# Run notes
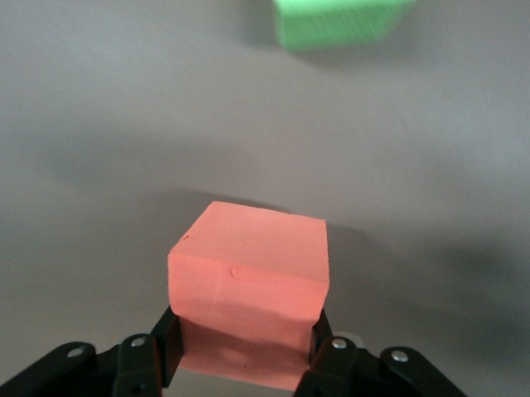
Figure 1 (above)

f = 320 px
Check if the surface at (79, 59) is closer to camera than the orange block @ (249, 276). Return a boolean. False
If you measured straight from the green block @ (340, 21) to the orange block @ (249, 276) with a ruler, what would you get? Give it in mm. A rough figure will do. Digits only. 134
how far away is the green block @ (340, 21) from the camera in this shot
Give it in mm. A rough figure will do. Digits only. 161
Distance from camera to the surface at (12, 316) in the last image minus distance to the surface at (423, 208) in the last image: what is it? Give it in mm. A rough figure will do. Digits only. 36
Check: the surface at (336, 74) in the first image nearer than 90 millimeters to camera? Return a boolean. False
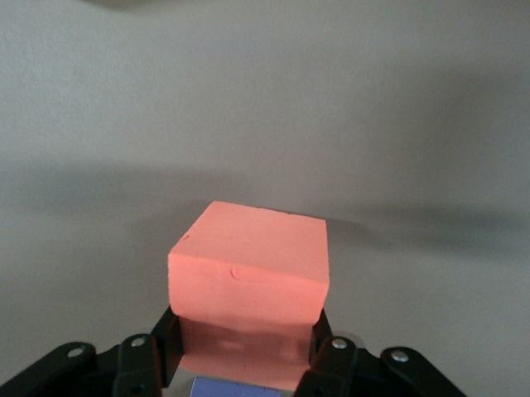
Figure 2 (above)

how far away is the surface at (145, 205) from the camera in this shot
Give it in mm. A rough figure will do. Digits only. 204
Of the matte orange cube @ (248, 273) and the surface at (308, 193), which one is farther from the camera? surface at (308, 193)
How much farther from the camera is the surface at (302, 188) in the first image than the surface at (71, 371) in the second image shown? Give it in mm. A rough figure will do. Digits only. 118
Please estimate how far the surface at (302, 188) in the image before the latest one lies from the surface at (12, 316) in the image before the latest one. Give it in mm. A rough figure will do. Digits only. 244
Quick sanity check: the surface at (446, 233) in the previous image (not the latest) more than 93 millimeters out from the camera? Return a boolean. True
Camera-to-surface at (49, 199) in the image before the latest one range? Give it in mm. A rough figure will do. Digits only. 228
